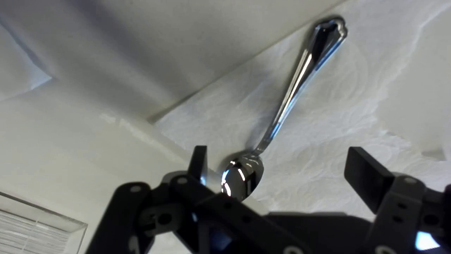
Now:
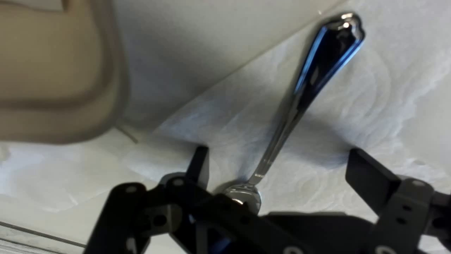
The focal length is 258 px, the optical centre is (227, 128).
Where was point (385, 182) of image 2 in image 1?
on the gripper
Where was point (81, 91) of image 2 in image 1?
out of view
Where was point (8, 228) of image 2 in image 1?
out of view
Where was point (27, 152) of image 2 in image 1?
out of view
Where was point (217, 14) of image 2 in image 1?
out of view
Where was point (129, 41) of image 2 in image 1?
out of view
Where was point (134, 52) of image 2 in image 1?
out of view
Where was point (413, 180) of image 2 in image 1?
on the gripper
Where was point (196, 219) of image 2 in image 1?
on the gripper
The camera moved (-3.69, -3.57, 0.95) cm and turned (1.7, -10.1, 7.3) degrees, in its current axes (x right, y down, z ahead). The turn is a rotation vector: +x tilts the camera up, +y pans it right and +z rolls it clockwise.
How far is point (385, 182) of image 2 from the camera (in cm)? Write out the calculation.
Match in image 1: it moves with the camera, so can't triangulate
Depth by eye ≈ 12.3 cm
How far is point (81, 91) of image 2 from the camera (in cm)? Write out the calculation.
Match in image 1: out of view, so can't triangulate
Depth by eye ≈ 12.8 cm
